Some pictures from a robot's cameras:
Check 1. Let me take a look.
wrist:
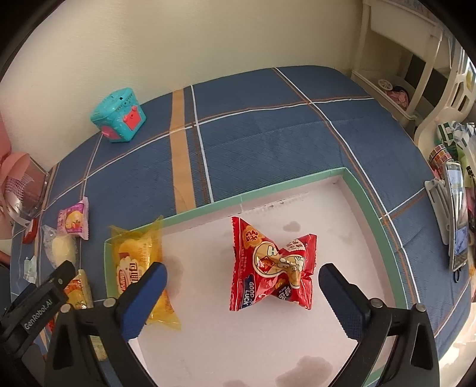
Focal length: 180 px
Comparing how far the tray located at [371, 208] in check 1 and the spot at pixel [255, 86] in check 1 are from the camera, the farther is the spot at pixel [255, 86] in check 1.
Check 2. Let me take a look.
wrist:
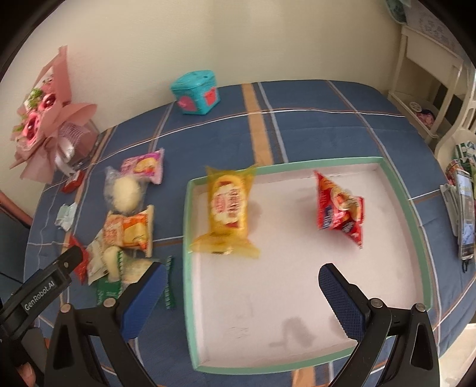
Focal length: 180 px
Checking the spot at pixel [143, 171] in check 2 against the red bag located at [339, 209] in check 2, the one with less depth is the red bag located at [339, 209] in check 2.
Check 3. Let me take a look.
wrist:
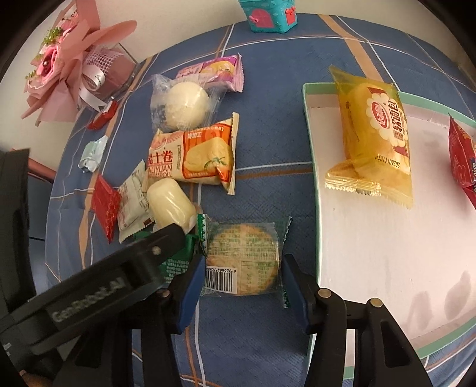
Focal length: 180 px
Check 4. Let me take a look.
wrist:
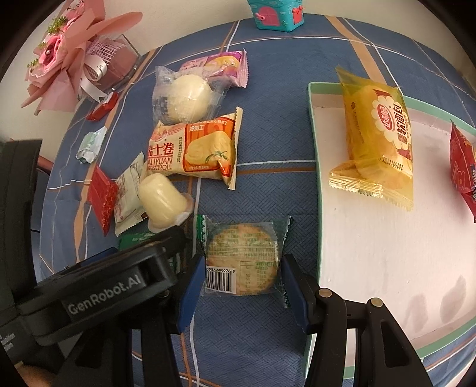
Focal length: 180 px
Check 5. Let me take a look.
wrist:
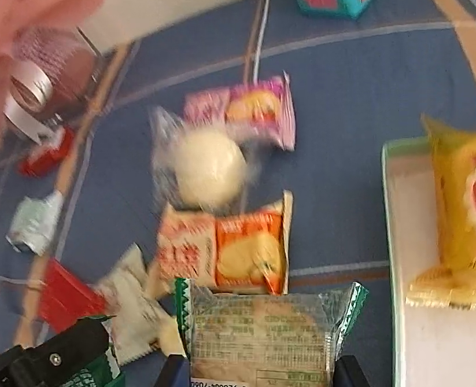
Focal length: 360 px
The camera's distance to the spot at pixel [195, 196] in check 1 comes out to 212mm.
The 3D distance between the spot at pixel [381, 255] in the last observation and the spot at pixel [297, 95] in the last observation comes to 154mm.
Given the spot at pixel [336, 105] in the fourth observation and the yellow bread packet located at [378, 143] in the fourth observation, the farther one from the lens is the spot at pixel [336, 105] in the fourth observation.
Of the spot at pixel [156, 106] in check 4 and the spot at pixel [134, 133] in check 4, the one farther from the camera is the spot at pixel [134, 133] in check 4.
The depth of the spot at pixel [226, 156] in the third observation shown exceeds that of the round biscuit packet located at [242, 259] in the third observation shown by 23mm.
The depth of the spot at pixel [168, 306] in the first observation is 153mm.
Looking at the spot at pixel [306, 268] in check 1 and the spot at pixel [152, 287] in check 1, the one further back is the spot at pixel [306, 268] in check 1.
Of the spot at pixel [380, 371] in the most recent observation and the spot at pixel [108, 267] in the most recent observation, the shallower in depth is the spot at pixel [380, 371] in the most recent observation.
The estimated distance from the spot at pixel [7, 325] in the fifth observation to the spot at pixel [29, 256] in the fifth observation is 80mm.
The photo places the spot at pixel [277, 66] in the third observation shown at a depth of 171mm.
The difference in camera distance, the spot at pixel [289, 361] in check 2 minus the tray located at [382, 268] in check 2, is -29mm.
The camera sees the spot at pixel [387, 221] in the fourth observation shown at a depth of 110mm.
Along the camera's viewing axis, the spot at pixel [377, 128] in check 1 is 234mm out.
